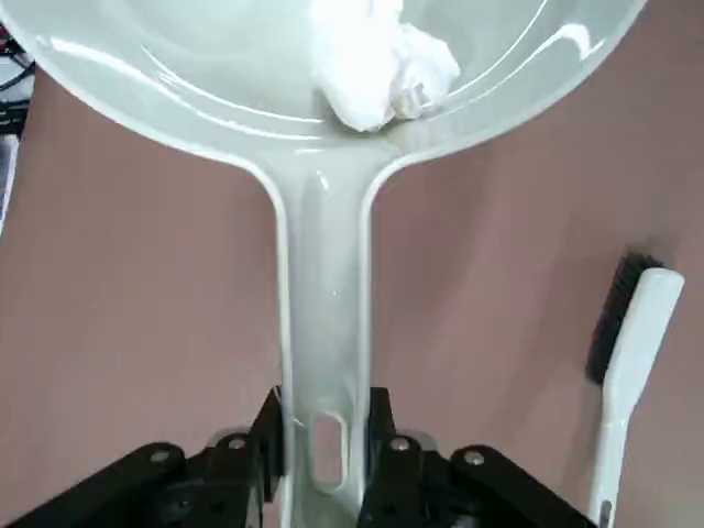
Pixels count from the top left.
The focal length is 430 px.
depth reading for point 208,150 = 14.1 centimeters
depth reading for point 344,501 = 14.4 centimeters
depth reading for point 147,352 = 54.1 centimeters
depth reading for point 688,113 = 41.4 centimeters
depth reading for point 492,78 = 16.5 centimeters
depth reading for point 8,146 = 50.5 centimeters
